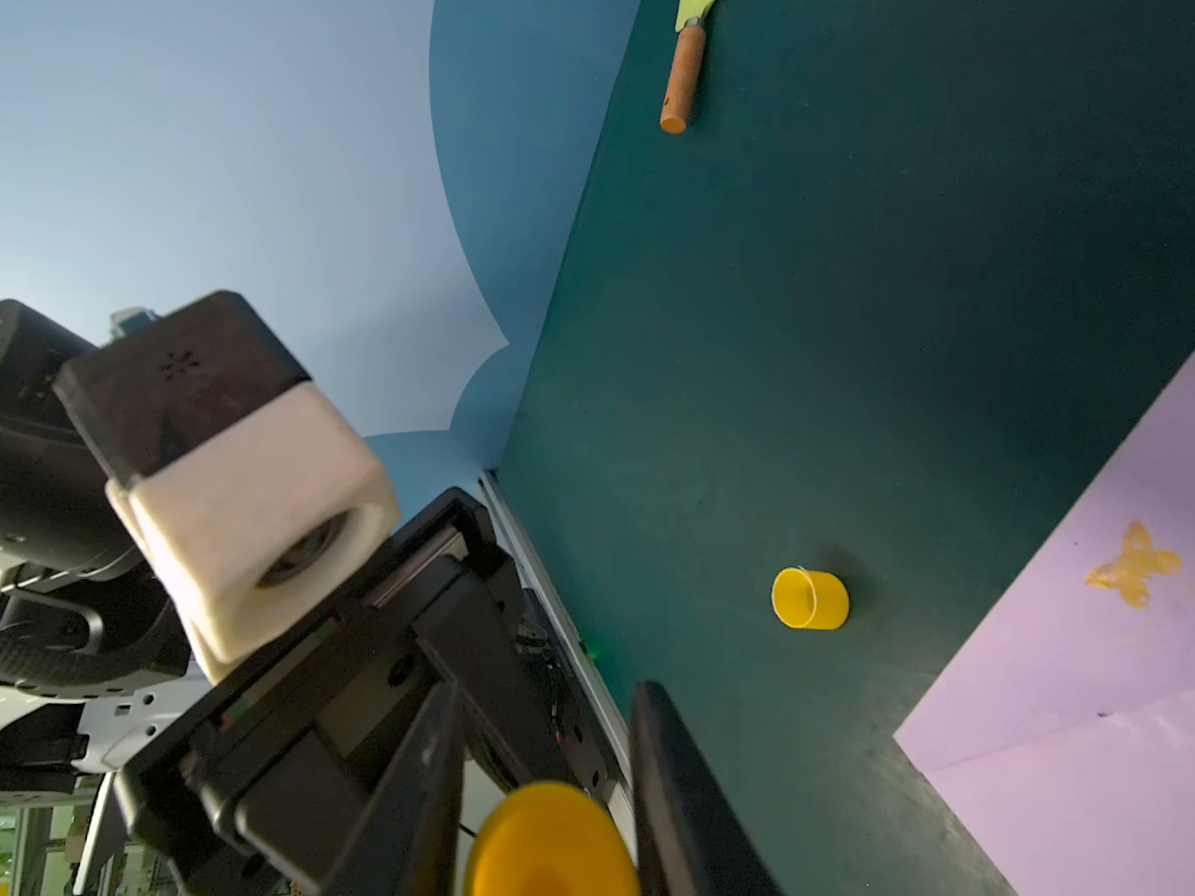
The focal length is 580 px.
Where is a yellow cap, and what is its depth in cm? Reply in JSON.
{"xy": [549, 870], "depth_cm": 7.1}
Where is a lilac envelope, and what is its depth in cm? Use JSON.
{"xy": [1134, 733], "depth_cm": 18.9}
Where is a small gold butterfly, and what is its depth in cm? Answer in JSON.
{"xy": [1140, 562], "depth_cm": 19.5}
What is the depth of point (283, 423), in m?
0.092
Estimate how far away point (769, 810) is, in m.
0.302
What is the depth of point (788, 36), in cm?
39.5
